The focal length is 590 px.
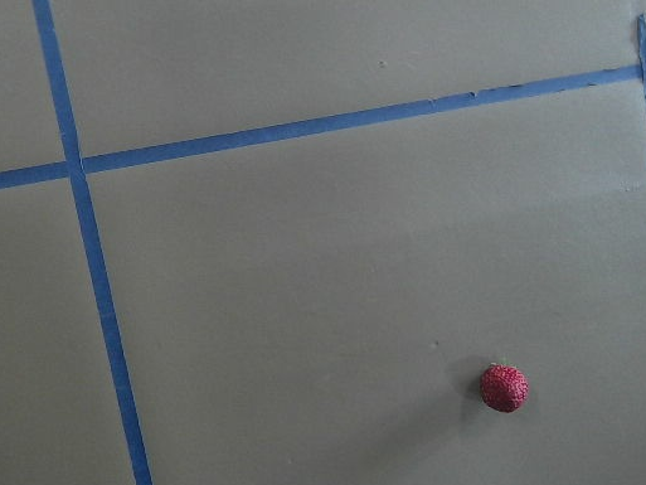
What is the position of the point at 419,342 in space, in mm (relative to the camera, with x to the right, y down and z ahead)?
(65, 67, 397)

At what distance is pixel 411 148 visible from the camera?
1.302ft

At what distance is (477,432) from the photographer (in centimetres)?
40.5

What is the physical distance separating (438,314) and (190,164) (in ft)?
0.629

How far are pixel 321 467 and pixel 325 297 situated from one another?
0.112m

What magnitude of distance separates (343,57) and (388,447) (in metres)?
0.261

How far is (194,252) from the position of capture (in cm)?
36.8

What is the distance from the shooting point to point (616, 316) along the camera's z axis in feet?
1.396

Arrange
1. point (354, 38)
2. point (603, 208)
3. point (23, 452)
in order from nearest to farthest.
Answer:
point (23, 452) < point (354, 38) < point (603, 208)

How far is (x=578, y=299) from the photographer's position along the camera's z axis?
0.420 meters

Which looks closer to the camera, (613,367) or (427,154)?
(427,154)

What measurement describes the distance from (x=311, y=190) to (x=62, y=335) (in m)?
0.180

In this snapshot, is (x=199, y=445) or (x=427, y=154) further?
(x=427, y=154)

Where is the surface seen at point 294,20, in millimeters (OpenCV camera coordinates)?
(-19, -143, 382)

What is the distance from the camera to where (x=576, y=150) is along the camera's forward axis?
421 millimetres

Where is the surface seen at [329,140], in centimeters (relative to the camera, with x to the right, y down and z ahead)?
(0.4, -6.7, 38.6)

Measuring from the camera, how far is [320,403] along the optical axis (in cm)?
38.3

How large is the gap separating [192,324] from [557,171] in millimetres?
271

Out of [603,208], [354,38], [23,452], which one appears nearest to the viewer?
[23,452]

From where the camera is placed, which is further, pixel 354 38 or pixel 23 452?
pixel 354 38

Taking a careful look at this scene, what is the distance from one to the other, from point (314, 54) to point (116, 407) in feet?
0.844

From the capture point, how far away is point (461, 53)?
0.404m

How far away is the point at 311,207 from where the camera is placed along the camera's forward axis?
0.383 meters
